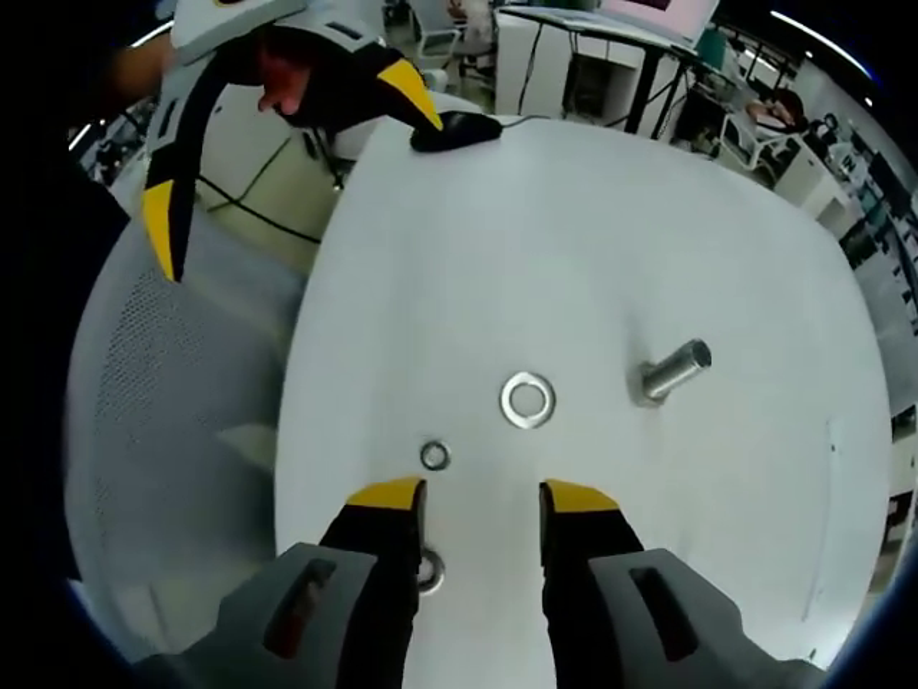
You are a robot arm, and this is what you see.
Not the length, the width: how wide is the small washer located at x=524, y=379?
The small washer located at x=524, y=379: about 3.5 centimeters.
Checking: how far is the small washer located at x=524, y=379 from my camera right now?
The depth is 19.1 centimeters.
